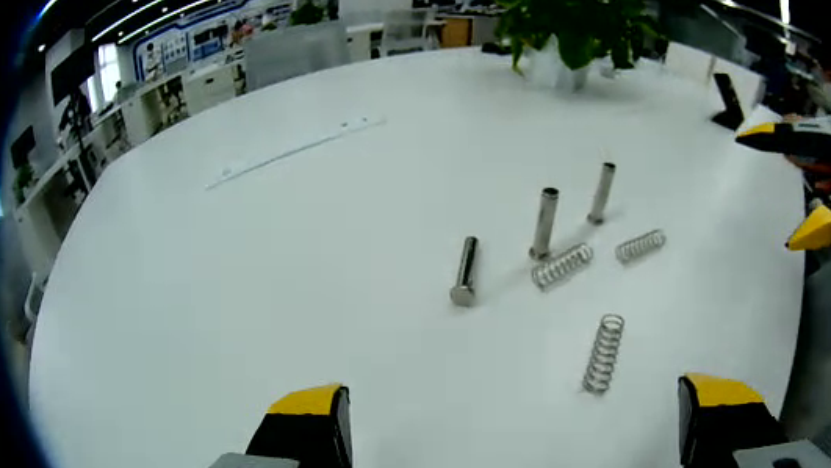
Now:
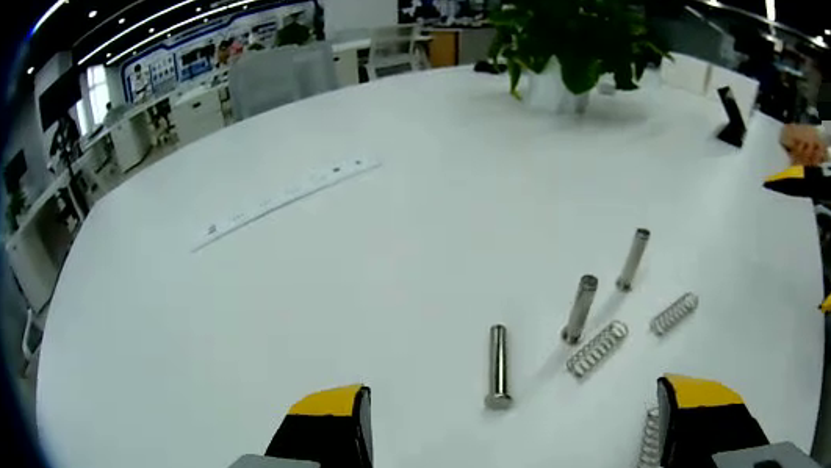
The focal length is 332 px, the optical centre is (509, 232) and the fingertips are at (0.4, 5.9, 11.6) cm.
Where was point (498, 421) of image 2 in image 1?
[461, 316]
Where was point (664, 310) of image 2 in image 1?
[630, 241]
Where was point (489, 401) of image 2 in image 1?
[453, 294]
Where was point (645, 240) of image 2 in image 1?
[612, 173]
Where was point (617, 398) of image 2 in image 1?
[577, 310]
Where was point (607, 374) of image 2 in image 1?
[570, 289]
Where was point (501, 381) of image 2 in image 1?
[466, 275]
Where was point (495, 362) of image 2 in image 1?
[464, 263]
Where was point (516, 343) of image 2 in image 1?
[487, 254]
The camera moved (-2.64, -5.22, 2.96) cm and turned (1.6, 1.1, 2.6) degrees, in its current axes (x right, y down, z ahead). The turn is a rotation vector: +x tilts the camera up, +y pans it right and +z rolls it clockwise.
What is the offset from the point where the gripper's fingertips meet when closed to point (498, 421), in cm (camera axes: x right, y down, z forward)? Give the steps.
In image 1: (461, 316)
Lens distortion: too large to triangulate
Depth by eye ≈ 17.9 cm
Right of the camera ≈ -0.7 cm
Down from the camera ≈ 11.5 cm
From the fingertips = (right, down, depth) - fingertips = (-0.7, 11.5, 17.9) - (0.4, 5.9, 11.6) = (-1.1, 5.6, 6.3) cm
Between the fingers? no
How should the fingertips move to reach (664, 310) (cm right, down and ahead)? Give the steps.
In image 1: (630, 241)
Lens distortion: too large to triangulate
Depth by eye ≈ 24.3 cm
Right of the camera ≈ 12.5 cm
Down from the camera ≈ 6.3 cm
From the fingertips = (right, down, depth) - fingertips = (12.5, 6.3, 24.3) - (0.4, 5.9, 11.6) = (12.1, 0.4, 12.7) cm
Between the fingers? no
